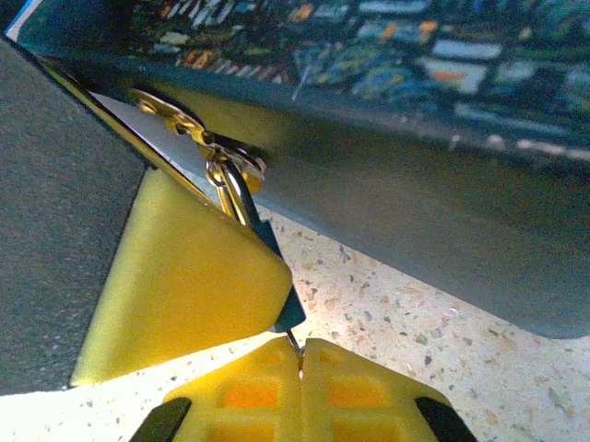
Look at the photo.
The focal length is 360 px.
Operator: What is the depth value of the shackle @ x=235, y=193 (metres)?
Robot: 0.084 metres
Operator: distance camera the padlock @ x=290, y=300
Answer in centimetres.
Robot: 8.2 centimetres
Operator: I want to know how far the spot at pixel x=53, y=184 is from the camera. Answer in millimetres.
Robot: 49 millimetres
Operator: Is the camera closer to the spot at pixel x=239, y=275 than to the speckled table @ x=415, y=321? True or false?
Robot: true
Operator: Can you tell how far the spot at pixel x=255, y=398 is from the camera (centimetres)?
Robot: 7.3 centimetres
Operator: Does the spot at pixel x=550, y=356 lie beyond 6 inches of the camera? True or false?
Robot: false
